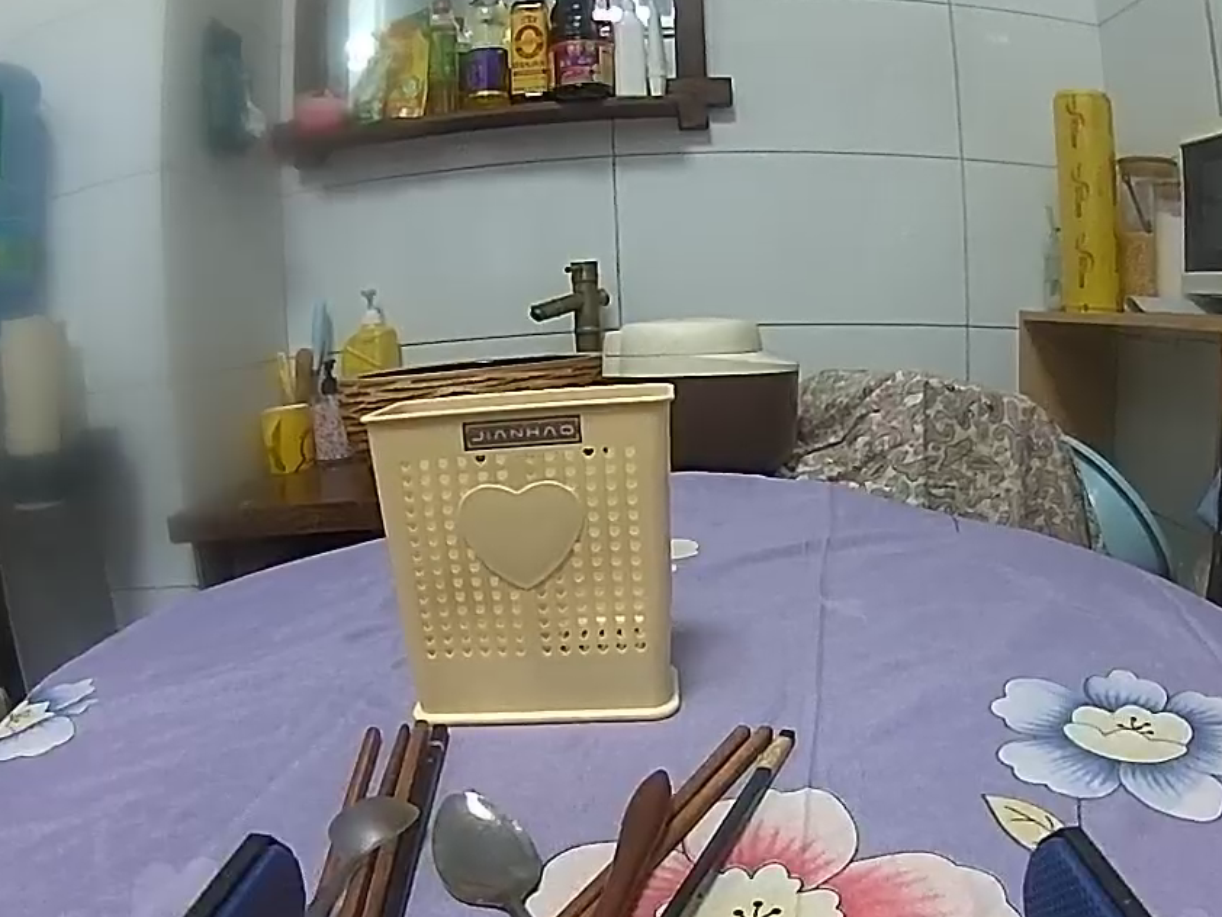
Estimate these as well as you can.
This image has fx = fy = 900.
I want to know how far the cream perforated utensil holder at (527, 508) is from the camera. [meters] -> 0.396 meters
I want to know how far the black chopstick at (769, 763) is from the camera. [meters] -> 0.371 meters
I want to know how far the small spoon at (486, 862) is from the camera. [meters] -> 0.299 meters
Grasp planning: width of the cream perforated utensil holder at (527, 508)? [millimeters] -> 130 millimeters
